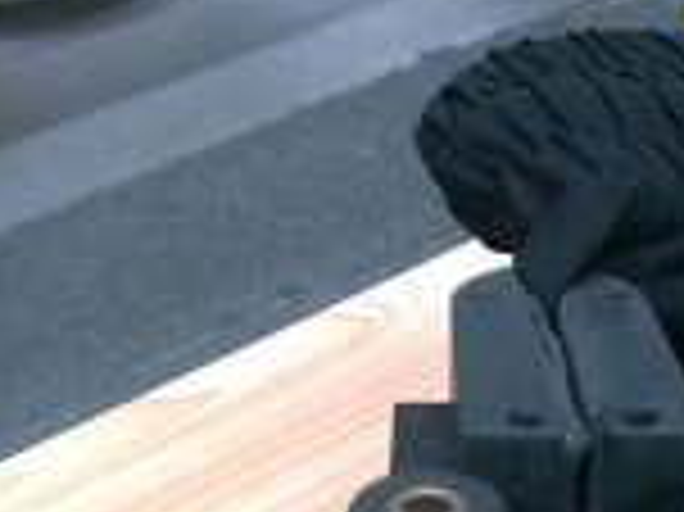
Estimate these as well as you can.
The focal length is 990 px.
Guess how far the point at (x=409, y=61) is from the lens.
approx. 155 centimeters

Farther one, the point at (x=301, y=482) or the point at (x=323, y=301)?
the point at (x=323, y=301)

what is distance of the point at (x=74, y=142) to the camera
approx. 155 centimeters

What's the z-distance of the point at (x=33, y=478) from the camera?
approx. 40 centimeters

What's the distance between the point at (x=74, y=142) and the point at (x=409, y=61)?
approx. 53 centimeters

